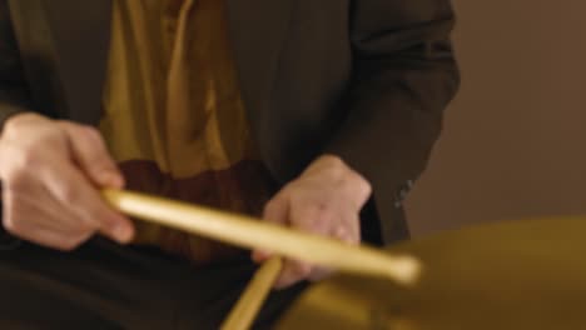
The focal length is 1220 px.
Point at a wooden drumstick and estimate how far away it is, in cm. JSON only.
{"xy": [266, 235], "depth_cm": 112.4}
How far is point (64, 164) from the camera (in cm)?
129.8
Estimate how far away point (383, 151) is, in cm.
161.9
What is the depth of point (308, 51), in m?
1.64
